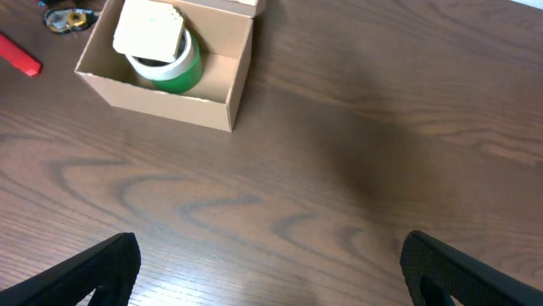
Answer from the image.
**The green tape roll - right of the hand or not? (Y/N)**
N.

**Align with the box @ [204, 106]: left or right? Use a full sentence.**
To grasp the box, the jaws have to slide left.

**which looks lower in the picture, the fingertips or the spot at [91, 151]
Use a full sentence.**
The fingertips are lower in the picture.

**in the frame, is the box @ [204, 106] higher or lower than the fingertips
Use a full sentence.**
In the frame, the box @ [204, 106] appears higher than the fingertips.

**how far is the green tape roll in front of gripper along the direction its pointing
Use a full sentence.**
Ignoring sideways offset, the green tape roll is ahead of the fingertips along the gripper's pointing direction by 33.1 centimeters.

